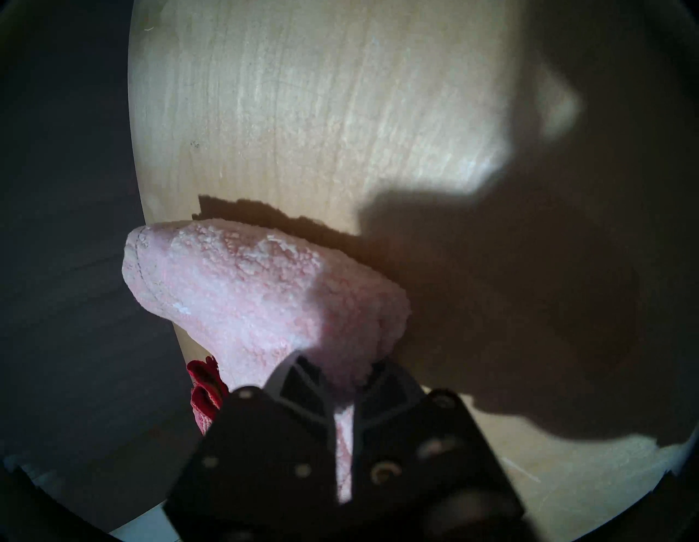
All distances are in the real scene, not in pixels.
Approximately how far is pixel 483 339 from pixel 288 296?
2.46 inches

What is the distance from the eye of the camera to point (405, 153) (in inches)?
2.66

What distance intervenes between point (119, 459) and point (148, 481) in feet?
0.881

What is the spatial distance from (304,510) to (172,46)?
8.65 inches

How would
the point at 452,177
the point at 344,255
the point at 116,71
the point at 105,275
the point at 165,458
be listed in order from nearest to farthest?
the point at 452,177, the point at 344,255, the point at 116,71, the point at 105,275, the point at 165,458

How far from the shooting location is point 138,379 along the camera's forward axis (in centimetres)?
130.4

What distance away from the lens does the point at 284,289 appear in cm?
9.2

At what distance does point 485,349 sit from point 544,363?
0.016 metres

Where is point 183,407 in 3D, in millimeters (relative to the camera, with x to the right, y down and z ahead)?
(-1239, 1056, 1837)

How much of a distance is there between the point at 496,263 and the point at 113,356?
1576 millimetres

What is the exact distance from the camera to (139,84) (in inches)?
7.28

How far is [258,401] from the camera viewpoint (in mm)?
72

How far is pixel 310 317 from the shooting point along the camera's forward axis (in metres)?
0.088

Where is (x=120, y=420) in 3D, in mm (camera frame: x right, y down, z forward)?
(-1414, 952, 1366)

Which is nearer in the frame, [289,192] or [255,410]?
[255,410]

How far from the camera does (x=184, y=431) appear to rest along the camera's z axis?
5.879 feet

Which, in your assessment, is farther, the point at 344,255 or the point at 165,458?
the point at 165,458

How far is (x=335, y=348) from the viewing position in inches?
3.52

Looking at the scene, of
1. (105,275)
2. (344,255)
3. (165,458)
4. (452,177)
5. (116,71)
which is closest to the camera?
(452,177)

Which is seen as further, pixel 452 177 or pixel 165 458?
pixel 165 458

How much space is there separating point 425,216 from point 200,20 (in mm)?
145

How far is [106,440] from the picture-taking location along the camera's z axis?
1.364m

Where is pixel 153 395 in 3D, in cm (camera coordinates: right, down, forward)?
(-120.9, 80.1, 148.5)
